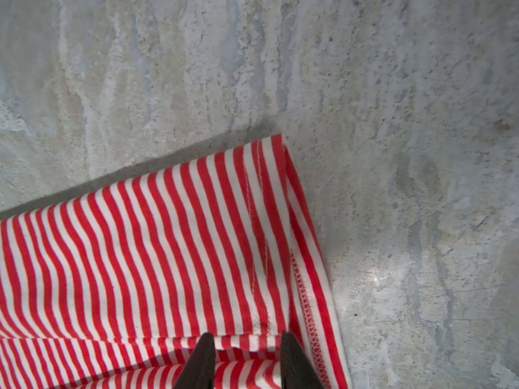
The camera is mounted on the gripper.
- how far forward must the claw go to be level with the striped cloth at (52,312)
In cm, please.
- 4.7 cm
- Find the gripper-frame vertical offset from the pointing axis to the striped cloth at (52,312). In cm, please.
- 3.4 cm down
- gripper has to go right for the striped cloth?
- no
